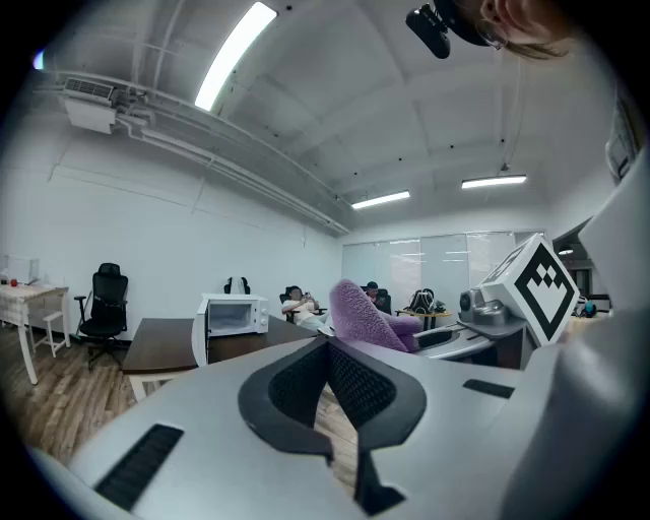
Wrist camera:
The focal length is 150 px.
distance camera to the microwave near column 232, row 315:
44 inches.
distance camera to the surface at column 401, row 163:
110 inches.
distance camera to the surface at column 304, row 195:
137 inches.
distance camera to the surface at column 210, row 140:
69 inches.
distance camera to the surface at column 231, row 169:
79 inches.
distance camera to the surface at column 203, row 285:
81 inches.
